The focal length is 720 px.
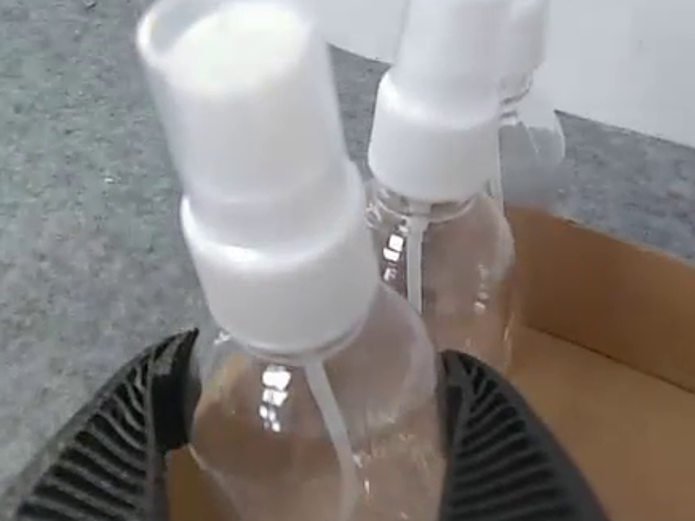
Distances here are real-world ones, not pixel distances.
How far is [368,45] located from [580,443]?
24.0 centimetres

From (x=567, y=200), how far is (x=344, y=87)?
0.13m

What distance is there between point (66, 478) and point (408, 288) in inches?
3.15

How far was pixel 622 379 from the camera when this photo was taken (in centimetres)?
23.1

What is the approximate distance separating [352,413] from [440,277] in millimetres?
55

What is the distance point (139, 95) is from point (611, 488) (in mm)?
276

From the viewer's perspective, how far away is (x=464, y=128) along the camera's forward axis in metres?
0.12

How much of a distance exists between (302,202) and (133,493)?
0.152 feet

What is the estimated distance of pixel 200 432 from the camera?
0.11 m

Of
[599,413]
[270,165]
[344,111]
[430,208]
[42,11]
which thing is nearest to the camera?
[270,165]

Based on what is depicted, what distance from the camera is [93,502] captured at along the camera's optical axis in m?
0.09

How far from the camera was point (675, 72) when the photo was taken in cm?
30.7

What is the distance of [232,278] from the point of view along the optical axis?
75 millimetres

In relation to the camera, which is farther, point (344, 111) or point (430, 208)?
point (344, 111)

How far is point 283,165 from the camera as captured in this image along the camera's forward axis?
66mm

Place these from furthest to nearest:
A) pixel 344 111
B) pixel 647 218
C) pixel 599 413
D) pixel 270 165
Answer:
pixel 344 111, pixel 647 218, pixel 599 413, pixel 270 165

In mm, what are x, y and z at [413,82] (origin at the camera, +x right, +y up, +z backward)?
(11, 30, -119)

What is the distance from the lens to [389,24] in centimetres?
36.3

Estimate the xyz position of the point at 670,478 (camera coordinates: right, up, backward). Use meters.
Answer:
(0.091, -0.061, -0.209)

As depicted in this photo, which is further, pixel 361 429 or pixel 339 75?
pixel 339 75

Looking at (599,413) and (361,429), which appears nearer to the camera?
(361,429)

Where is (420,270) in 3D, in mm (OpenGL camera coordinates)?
(15, -2, -148)

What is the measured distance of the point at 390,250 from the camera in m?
0.15
